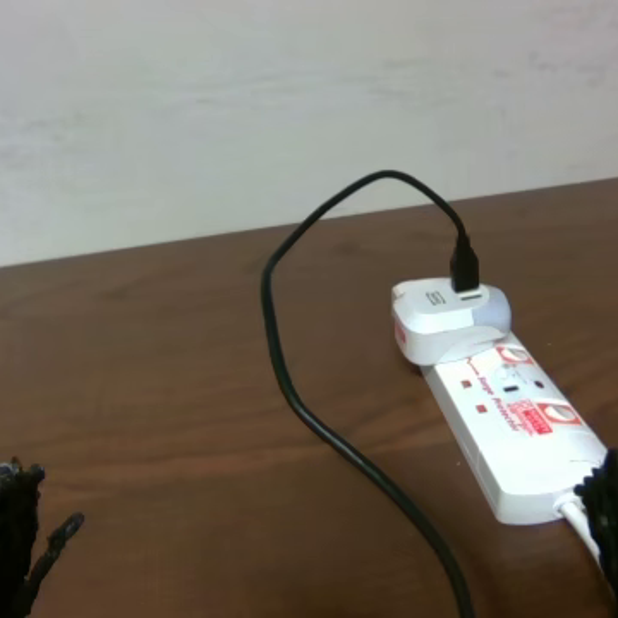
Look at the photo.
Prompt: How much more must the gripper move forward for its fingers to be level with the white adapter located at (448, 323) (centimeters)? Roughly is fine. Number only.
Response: 23

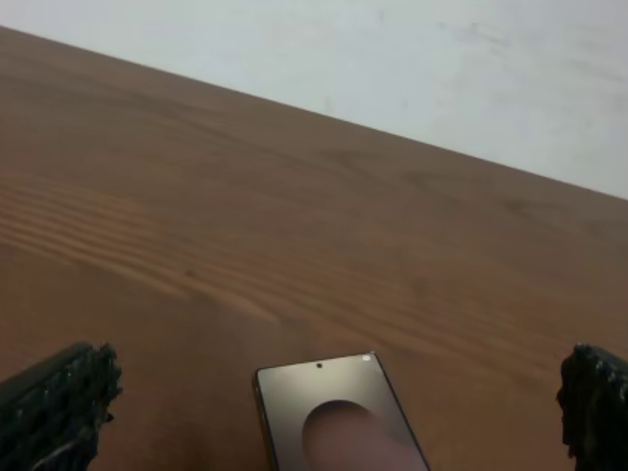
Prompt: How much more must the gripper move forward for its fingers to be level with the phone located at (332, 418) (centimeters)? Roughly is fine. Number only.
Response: 11

